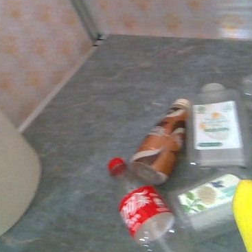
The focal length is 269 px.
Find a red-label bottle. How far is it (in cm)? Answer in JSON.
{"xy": [144, 211], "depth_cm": 34.4}
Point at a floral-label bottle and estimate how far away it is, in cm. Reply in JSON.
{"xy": [205, 197], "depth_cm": 32.8}
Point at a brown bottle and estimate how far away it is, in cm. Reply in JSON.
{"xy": [161, 145], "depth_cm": 40.7}
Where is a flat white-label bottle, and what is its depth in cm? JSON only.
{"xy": [216, 125], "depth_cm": 40.0}
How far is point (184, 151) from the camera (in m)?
0.44
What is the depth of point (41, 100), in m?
0.81
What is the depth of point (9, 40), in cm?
70.3
